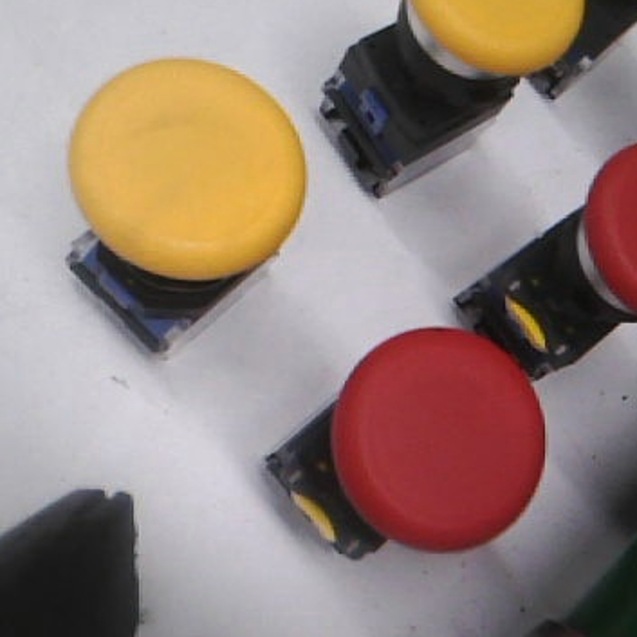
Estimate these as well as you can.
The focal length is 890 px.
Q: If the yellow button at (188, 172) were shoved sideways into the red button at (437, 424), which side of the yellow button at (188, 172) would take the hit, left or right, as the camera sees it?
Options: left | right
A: right
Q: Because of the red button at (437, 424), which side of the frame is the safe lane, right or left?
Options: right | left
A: left
